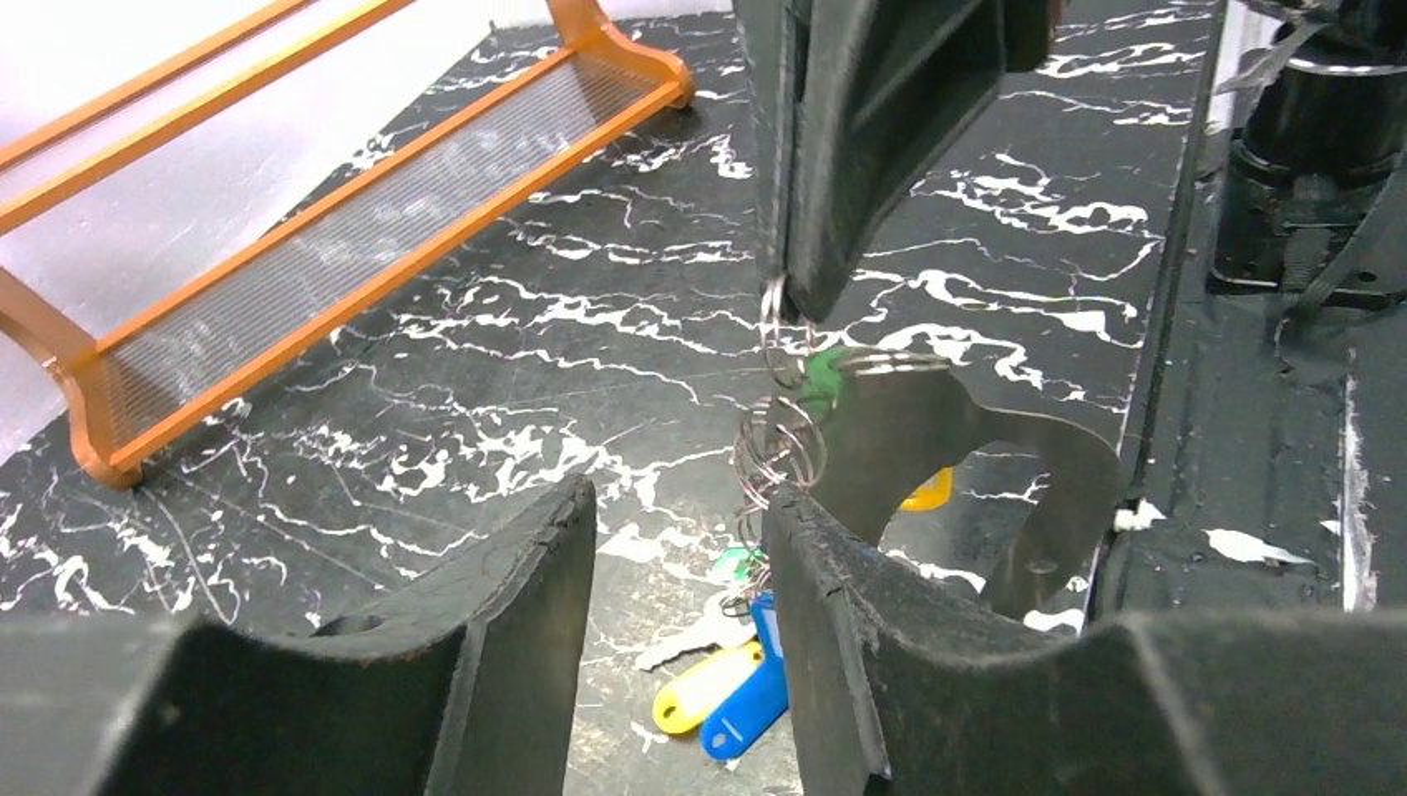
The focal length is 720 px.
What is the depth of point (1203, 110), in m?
0.402
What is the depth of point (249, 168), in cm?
65.8
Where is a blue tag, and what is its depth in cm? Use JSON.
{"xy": [740, 720], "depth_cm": 26.3}
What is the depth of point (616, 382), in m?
0.398
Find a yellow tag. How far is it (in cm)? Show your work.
Location: (696, 692)
Opposite edges: (658, 726), (746, 643)
Size in pixels = √((746 − 658)² + (726 − 643)²) = 121 px
True size ≈ 4.6 cm
Distance from the camera = focal length × true size ÷ size in pixels = 720 × 4.6 ÷ 121 = 27.4 cm
